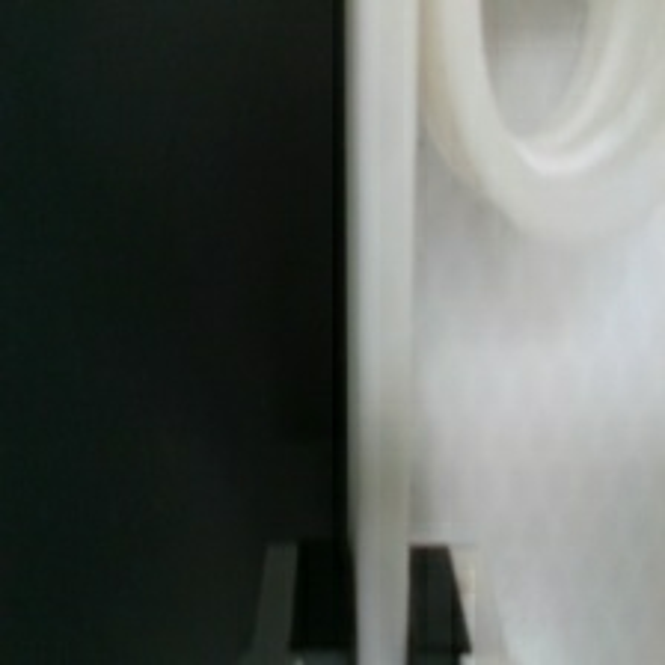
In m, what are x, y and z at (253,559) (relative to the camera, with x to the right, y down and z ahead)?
(-0.019, 0.030, 0.107)

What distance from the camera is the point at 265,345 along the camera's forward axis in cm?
9.9

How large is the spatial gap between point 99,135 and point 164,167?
0.01 meters

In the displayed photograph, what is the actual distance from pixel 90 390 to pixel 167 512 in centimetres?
2.2

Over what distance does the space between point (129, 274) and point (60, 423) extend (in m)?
0.03

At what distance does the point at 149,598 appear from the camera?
10.8 cm

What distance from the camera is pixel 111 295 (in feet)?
0.32

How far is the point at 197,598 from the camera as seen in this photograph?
4.25 inches

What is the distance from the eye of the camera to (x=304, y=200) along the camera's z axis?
3.71 inches

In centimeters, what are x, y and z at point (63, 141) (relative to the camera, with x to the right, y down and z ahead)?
(-5.3, -2.0, 9.2)

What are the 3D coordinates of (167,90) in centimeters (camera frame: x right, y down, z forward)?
(-3.3, -2.6, 9.1)

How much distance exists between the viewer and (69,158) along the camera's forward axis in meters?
0.09

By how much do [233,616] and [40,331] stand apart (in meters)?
0.05

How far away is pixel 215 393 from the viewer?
100 mm

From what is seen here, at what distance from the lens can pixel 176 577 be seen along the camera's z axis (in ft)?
0.35

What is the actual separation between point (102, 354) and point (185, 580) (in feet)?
0.11

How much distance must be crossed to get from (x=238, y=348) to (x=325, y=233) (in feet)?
0.07

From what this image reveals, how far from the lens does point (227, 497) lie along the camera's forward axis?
10.4cm
